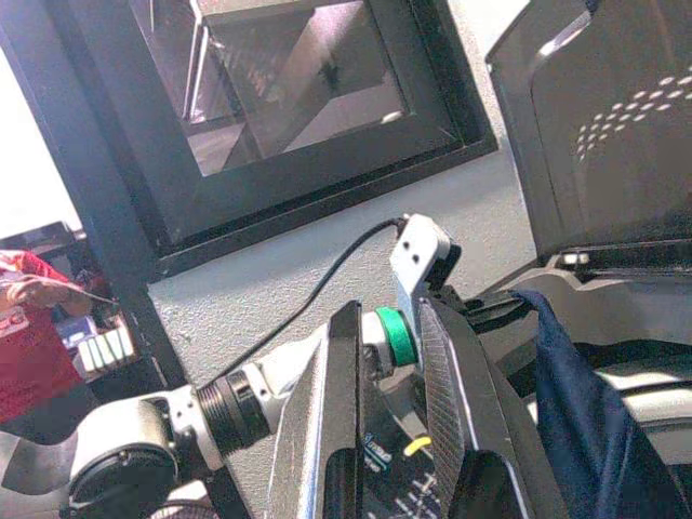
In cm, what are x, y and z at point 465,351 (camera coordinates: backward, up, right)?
(-8.4, -1.9, 2.3)

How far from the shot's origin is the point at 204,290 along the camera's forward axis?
0.549 meters

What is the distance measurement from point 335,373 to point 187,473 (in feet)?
0.858

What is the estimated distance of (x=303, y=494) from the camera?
0.062 meters

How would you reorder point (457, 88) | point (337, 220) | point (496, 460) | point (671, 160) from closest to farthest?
point (496, 460)
point (671, 160)
point (337, 220)
point (457, 88)

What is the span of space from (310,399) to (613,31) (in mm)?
459

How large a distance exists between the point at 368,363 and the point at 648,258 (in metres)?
0.292

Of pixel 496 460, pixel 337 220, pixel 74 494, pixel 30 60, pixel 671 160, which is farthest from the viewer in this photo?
pixel 337 220

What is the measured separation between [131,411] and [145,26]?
1.623 feet

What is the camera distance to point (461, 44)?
0.756 m

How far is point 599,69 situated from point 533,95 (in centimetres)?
7.9

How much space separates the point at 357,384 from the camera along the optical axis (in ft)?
0.254

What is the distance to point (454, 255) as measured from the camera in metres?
0.306

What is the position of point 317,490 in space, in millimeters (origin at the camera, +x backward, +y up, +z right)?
(-61, -33, -4)

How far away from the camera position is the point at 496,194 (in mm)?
736

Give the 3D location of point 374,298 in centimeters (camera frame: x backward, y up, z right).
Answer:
(-64.1, -6.5, 4.3)

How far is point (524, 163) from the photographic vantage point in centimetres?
51.4

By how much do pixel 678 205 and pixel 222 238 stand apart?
479mm

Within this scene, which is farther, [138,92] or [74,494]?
[138,92]

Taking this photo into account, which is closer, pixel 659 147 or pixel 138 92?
pixel 659 147

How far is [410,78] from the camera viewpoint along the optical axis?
758 millimetres

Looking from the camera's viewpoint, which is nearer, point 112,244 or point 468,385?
point 468,385

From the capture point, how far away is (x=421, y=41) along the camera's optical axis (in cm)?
76.8
